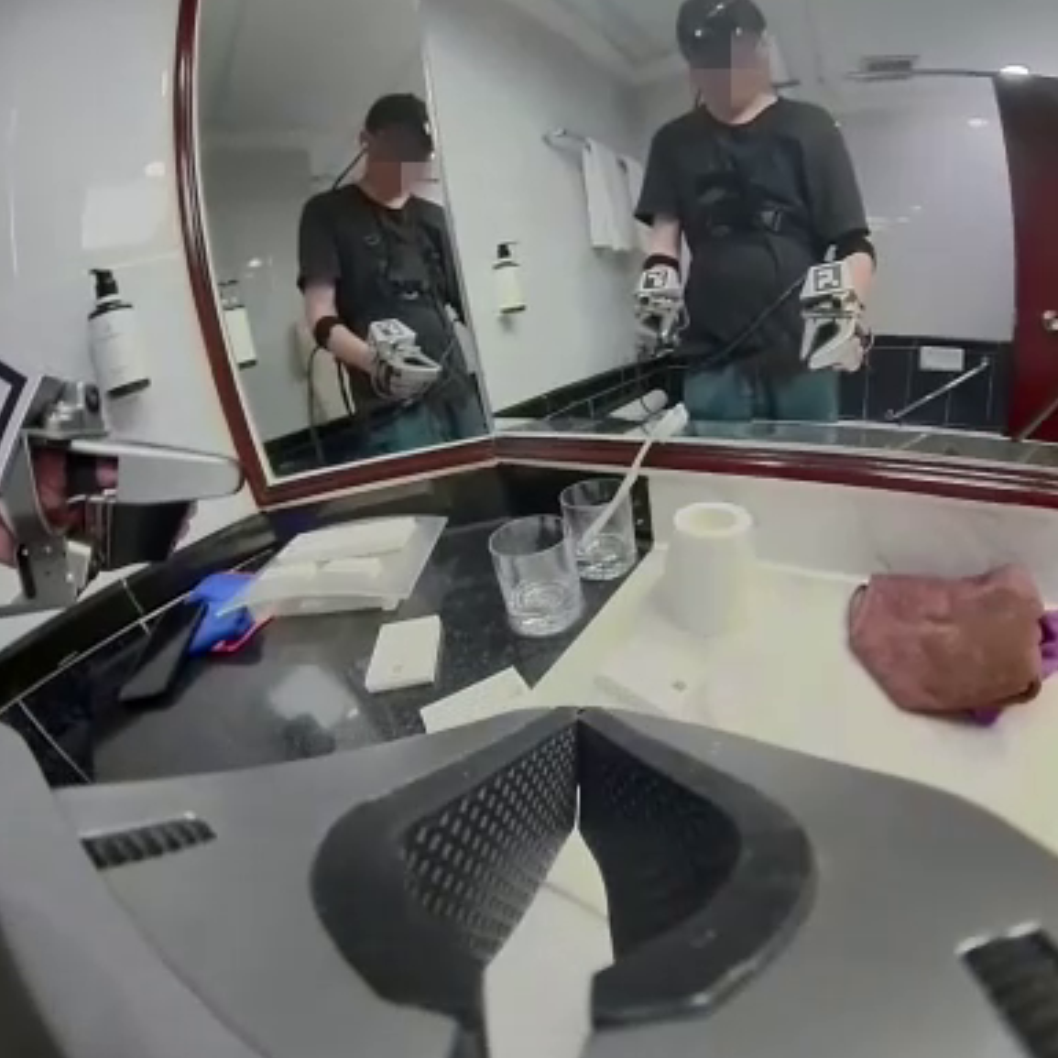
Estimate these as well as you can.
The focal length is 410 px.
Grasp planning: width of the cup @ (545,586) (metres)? 0.069 m
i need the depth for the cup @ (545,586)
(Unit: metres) 0.364 m
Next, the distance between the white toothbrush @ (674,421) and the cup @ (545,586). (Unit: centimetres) 21.2 cm
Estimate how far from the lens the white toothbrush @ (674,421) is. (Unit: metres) 0.422 m
